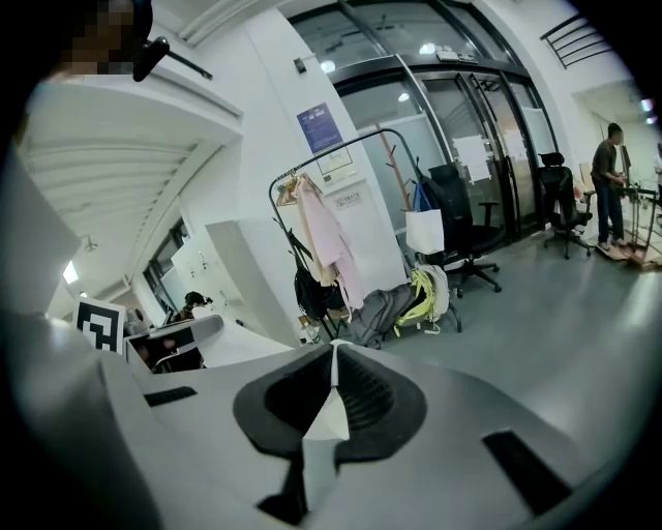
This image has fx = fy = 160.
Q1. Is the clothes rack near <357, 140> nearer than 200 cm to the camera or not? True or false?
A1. True

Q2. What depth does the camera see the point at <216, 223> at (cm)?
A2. 131.1 cm

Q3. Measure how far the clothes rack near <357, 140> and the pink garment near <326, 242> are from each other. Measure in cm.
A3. 74.0 cm

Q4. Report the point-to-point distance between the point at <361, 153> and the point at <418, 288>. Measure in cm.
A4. 124.8 cm

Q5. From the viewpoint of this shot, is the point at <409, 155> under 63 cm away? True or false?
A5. False

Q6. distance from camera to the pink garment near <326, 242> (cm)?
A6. 90.4 cm

